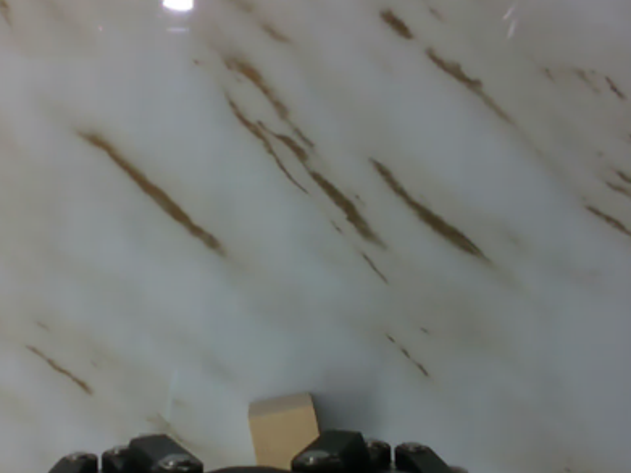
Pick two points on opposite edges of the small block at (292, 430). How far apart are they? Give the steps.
Real span ≈ 2.9 cm
Edge pixels: (252, 439), (317, 426)
Apparent span = √((317 - 252)² + (439 - 426)²) = 66 px
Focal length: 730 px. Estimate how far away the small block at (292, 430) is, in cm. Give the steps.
Distance from the camera = focal length · real span / apparent span = 730 · 2.9 / 66 = 32.1 cm
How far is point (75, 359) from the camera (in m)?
0.350
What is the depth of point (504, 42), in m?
0.348
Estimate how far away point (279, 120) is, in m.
0.349
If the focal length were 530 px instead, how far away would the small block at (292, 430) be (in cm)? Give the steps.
Distance from the camera = focal length · real span / apparent span = 530 · 2.9 / 66 = 23.3 cm
